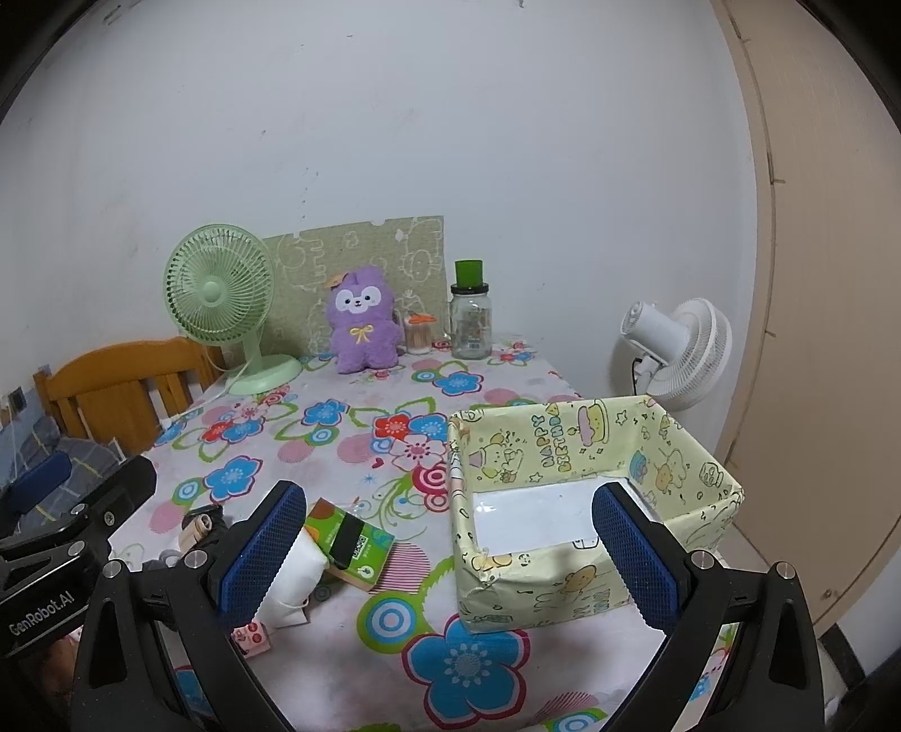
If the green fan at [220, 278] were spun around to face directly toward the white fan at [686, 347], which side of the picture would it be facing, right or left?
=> Right.
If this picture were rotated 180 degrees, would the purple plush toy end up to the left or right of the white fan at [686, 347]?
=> Right.
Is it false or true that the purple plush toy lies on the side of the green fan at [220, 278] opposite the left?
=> True.
